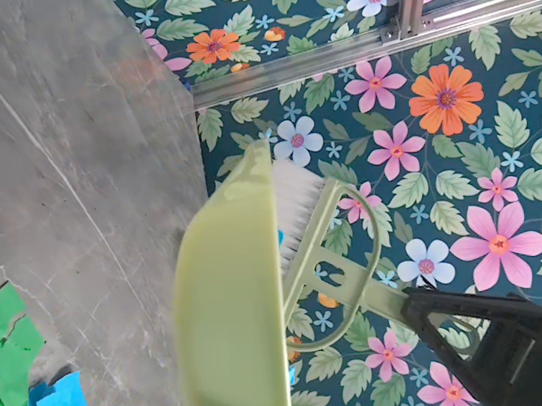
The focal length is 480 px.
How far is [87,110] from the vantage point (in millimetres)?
482

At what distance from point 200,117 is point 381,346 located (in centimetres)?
51.0

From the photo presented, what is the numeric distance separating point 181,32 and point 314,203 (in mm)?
523

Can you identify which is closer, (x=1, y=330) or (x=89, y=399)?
(x=1, y=330)

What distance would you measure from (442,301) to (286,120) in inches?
24.80

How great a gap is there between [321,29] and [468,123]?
0.948 ft

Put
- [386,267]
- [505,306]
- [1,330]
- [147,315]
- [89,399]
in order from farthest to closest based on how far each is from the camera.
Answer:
1. [386,267]
2. [147,315]
3. [89,399]
4. [1,330]
5. [505,306]

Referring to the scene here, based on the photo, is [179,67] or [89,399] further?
[179,67]

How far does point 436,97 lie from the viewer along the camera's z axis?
0.838 metres

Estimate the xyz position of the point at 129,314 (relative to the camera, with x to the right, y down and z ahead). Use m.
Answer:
(-0.140, 0.104, 0.468)

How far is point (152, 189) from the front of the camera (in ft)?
1.943

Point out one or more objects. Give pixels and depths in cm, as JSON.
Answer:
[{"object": "pale green brush", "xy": [317, 241], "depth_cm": 31.0}]

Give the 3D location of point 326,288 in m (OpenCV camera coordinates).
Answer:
(0.035, 0.053, 0.311)

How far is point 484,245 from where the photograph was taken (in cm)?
77.6

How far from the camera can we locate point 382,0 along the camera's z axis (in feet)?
2.553

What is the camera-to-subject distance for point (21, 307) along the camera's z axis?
32.4cm

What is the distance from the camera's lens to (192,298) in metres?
0.109

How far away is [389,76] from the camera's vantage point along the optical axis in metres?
0.863
